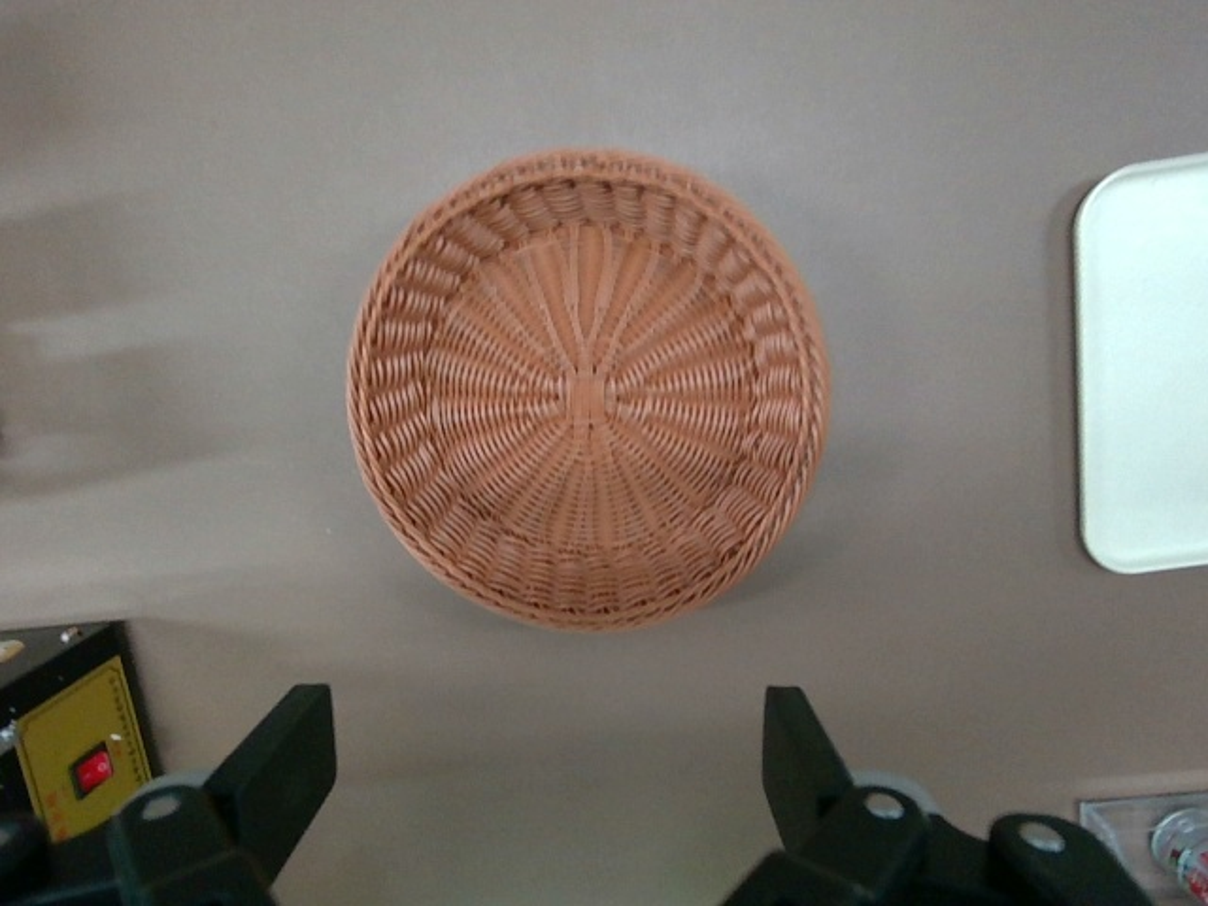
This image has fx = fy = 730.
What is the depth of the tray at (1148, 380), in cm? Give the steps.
Actual size: about 26.7 cm
Edges: (1140, 165), (1140, 572)
Apparent size = 572 - 165 = 407 px
Distance = focal length * actual size / apparent size = 730 * 26.7 / 407 = 47.9 cm
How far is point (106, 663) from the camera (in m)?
0.525
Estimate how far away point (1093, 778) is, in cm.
53.8
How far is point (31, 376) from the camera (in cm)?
51.2
